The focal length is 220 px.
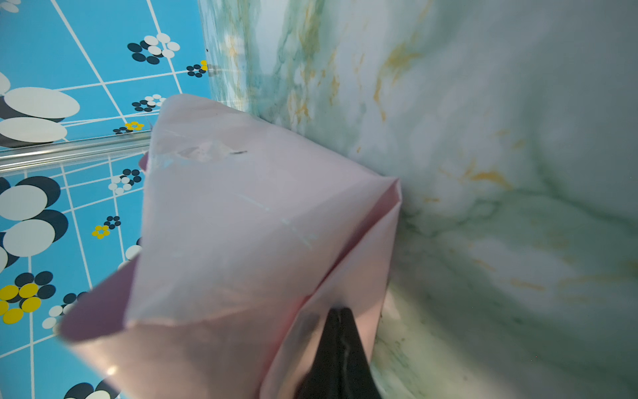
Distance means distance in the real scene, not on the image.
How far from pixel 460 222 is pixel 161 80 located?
2.149ft

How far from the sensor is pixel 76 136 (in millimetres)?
542

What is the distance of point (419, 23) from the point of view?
0.06 metres

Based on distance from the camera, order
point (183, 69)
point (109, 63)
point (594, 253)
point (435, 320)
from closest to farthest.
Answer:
point (594, 253) → point (435, 320) → point (109, 63) → point (183, 69)

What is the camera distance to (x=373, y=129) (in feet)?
0.29

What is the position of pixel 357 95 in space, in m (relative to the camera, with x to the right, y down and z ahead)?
(0.008, -0.037, 0.090)

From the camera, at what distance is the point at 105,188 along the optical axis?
577 millimetres

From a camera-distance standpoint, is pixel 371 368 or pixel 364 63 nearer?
pixel 364 63

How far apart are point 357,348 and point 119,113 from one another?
2.419 feet

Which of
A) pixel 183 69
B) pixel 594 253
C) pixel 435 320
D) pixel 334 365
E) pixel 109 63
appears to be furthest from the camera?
pixel 183 69

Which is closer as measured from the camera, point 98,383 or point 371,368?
point 371,368

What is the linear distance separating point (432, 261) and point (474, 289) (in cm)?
1.5

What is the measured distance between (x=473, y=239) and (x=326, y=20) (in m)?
0.10

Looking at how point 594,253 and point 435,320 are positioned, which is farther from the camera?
point 435,320

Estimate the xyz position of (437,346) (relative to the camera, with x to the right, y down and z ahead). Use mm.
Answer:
(40, 58, 91)

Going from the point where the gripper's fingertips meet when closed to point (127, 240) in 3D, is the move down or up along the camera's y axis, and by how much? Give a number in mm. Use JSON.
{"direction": "down", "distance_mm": 61}

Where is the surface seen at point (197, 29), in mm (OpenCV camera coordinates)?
(-268, -294, 422)

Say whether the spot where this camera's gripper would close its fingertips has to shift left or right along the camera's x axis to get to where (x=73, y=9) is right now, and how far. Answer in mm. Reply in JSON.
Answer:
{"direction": "left", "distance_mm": 397}

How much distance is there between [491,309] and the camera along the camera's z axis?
6.6 cm

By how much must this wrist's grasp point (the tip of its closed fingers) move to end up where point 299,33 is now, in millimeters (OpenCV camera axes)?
(-19, -128, 20)

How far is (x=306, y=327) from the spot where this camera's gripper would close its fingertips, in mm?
25

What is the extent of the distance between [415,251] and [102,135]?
817 mm

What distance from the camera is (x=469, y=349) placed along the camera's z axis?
3.04 inches

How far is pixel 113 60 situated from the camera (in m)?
0.42

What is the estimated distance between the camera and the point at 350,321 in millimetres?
83

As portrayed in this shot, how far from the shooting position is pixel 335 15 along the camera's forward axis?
0.09 m

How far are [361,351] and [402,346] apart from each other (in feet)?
0.19
